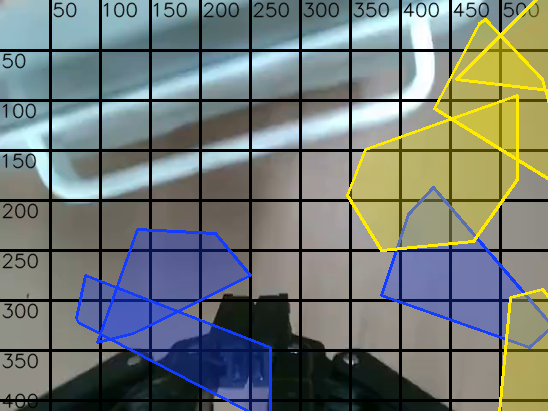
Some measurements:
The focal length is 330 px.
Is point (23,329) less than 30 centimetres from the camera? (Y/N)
N.

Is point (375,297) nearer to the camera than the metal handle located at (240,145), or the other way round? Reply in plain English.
The metal handle located at (240,145) is nearer the lens.

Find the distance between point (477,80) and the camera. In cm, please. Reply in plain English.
36 centimetres.

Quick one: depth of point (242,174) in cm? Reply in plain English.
Estimated at 39 centimetres.

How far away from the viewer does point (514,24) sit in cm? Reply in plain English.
That's 35 centimetres.

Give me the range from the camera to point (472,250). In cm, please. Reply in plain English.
Roughly 39 centimetres.

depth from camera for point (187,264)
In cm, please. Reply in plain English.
I'd say 41 centimetres.

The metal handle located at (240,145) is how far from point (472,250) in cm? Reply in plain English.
My estimate is 36 centimetres.

